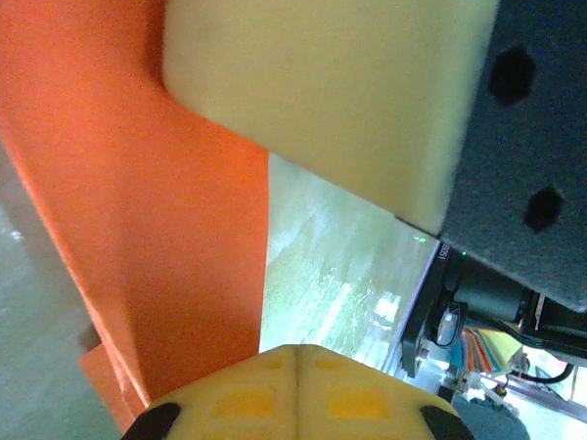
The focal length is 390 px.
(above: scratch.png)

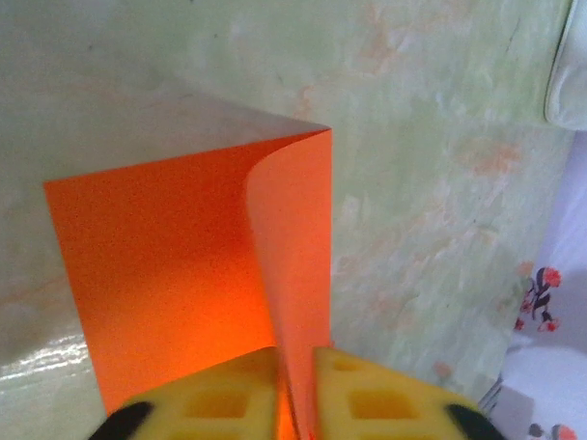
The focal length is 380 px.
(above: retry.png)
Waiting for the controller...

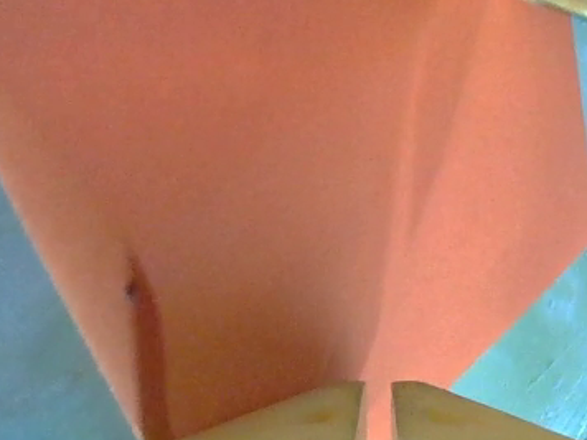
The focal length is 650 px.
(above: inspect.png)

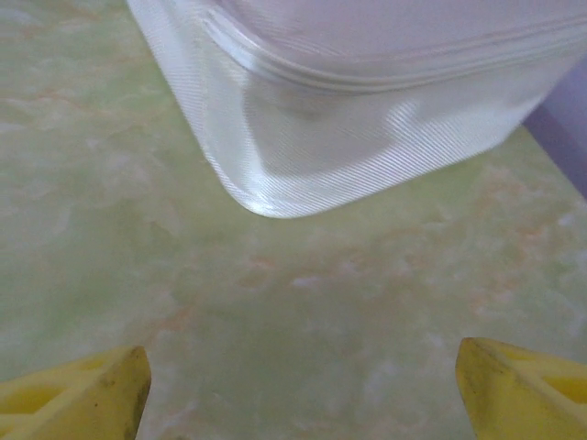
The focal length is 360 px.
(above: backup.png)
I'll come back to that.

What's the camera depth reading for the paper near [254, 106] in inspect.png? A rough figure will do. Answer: 3 in
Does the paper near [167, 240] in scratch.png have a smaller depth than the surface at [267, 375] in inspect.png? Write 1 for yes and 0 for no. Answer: 1
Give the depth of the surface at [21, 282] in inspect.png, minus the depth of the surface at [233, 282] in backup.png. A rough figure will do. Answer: -4 in
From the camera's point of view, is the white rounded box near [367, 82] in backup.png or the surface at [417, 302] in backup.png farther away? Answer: The surface at [417, 302] in backup.png
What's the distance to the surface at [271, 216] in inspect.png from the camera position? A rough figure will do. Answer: 3 in
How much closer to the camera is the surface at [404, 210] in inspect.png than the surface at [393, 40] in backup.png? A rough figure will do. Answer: 1 in
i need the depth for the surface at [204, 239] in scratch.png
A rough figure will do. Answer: 3 in
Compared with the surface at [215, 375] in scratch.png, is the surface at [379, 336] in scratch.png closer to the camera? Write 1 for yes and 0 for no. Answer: 0
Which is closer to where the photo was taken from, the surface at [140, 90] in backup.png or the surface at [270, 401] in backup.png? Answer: The surface at [270, 401] in backup.png
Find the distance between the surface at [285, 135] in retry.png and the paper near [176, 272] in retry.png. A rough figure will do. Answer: 2 in
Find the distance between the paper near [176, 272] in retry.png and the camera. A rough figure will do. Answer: 4 in
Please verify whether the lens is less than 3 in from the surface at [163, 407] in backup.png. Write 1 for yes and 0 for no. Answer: 0
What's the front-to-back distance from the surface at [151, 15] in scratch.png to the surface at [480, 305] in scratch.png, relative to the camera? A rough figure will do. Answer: 10 in
